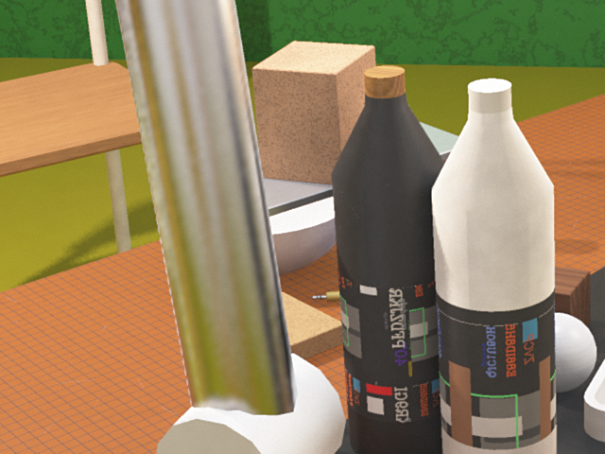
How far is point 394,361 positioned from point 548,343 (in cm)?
12.0

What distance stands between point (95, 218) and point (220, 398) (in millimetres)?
2451

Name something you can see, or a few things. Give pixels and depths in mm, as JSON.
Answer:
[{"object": "bottle", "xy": [494, 286], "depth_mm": 1119}]

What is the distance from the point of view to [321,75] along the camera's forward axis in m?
1.199

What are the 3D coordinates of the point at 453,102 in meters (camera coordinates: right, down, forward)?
(0.388, -0.320, 4.027)

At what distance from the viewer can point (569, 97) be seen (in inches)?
157.30

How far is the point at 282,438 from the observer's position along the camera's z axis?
41.37 inches

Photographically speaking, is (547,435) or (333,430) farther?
(547,435)

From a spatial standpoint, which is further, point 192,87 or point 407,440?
point 407,440

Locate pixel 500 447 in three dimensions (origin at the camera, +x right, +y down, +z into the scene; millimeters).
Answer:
(148, 165, 1170)

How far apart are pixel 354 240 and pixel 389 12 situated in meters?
3.211

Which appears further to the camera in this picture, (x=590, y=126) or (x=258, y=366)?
(x=590, y=126)

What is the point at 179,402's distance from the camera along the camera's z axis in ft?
4.456

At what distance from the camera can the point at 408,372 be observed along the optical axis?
1.202m

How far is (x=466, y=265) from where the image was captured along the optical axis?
1.120 m

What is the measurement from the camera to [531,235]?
3.644ft

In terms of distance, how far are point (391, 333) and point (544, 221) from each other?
153 mm

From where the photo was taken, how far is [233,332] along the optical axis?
1.029m
